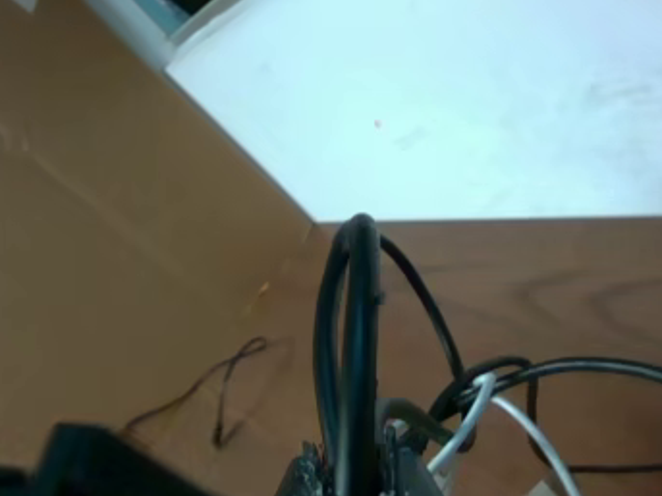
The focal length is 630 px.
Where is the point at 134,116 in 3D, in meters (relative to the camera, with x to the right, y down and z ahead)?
(-0.291, -0.193, 0.939)

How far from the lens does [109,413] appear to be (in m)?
0.927

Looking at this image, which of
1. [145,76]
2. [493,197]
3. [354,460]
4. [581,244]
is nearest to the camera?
[354,460]

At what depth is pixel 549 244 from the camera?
25.64 inches

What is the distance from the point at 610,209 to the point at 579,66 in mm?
171

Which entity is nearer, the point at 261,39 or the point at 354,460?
the point at 354,460

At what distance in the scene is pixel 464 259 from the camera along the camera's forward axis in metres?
0.733

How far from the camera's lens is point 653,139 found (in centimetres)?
50.8

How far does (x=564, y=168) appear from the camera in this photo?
1.979ft

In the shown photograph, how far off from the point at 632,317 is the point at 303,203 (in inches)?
24.98

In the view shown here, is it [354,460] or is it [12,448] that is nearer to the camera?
[354,460]

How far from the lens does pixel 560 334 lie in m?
0.557

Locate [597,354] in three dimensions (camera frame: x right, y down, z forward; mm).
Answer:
(223, 89, 515)

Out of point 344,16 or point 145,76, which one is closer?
point 344,16

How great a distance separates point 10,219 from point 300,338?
42.7cm

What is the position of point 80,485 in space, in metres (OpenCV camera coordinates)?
(-0.079, 0.075, 0.194)

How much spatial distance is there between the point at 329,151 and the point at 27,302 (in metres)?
0.467

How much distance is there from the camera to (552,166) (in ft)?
2.003

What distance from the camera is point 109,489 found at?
20.0 centimetres

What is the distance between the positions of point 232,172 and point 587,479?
73.4cm

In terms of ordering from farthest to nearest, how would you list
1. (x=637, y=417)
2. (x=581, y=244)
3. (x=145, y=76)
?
(x=145, y=76) > (x=581, y=244) > (x=637, y=417)

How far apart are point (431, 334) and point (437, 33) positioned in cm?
30.8

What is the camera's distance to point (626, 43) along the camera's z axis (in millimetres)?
455
